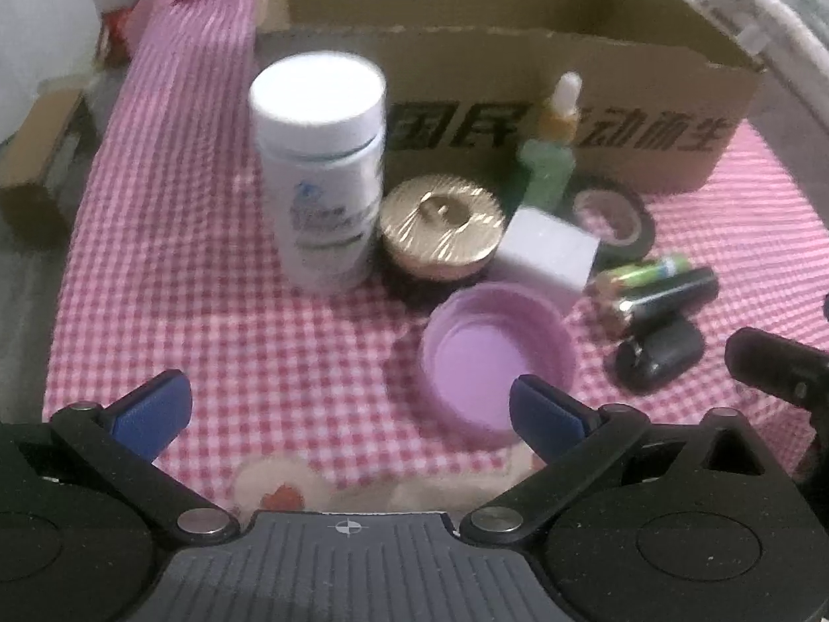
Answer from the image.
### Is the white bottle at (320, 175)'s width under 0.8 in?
No

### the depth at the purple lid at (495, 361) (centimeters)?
21.3 cm

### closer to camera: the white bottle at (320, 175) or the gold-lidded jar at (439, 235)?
The white bottle

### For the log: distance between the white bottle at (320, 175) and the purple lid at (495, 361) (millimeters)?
113 mm

